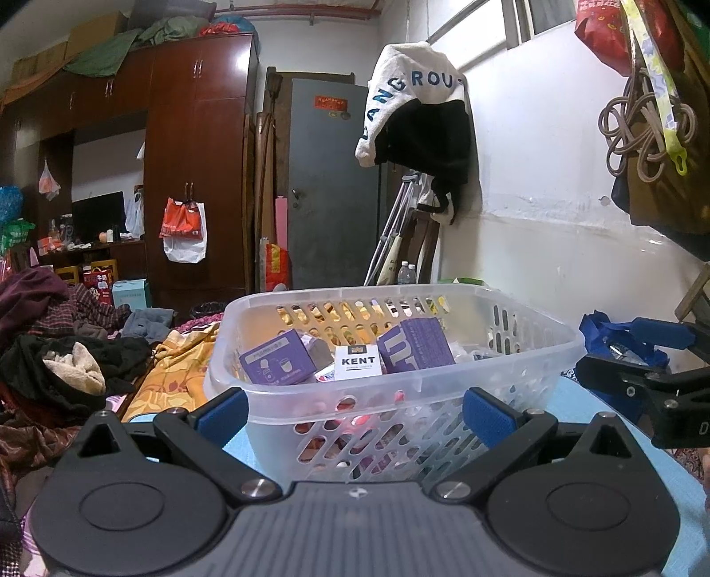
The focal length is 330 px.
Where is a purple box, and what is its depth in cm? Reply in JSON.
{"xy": [412, 345], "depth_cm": 24.2}
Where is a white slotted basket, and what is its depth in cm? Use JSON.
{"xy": [388, 427], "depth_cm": 19.5}
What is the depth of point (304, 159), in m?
2.422
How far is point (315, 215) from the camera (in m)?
2.603
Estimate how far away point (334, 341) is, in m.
0.347
